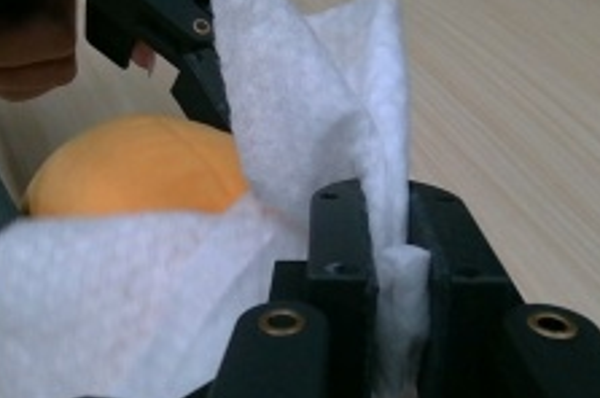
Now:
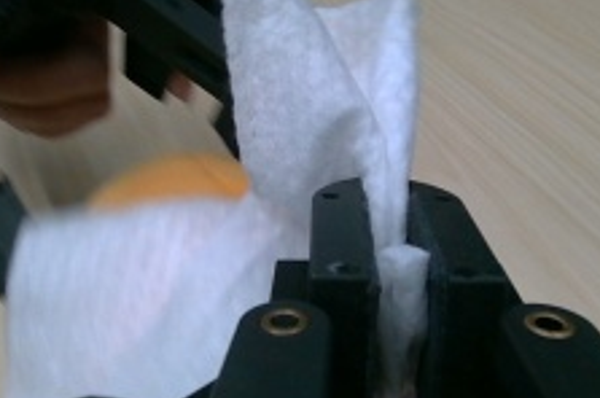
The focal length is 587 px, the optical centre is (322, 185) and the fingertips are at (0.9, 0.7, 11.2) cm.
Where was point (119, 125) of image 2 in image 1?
[81, 86]
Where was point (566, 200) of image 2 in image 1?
[514, 191]
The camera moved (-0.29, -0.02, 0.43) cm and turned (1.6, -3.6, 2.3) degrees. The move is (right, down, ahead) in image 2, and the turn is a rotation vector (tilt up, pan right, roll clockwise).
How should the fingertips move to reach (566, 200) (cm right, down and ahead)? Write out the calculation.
Same point in image 1: (514, 191)
Lens distortion: small
Without the rotation = (514, 191) rotated by (-1.6, 3.6, -2.3) degrees = (556, 199)
Parallax in x = 556 - 566 = -10 px
Pixels from centre = 556 - 322 = 234 px
Depth = (focal length * move right - pixels from centre * move ahead) / parallax = (587 * (-0.29) - 234 * 0.43) / (-10) = (-170.23 - 100.62) / (-10) = -270.85 / (-10) = 27.1 cm
Right of the camera = (x - centre x) * depth / focal length = (566 - 322) * 27.1 / 587 = 11.3 cm
Down from the camera = (y - centre y) * depth / focal length = (200 - 185) * 27.1 / 587 = 0.7 cm
Offset = (right, down, depth) - fingertips = (11.3, 0.7, 27.1) - (0.9, 0.7, 11.2) = (10.4, 0.0, 15.9) cm
Between the fingers? no
